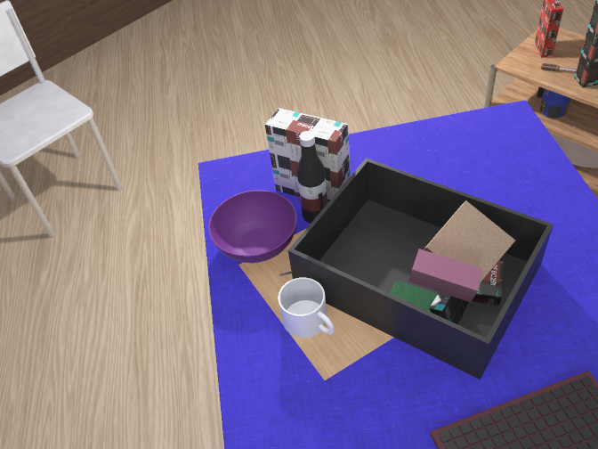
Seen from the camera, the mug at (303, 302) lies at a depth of 1.24 metres.
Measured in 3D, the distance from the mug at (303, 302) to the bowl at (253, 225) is 0.24 metres.
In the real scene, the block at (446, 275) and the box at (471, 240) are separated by 0.11 metres, point to point.
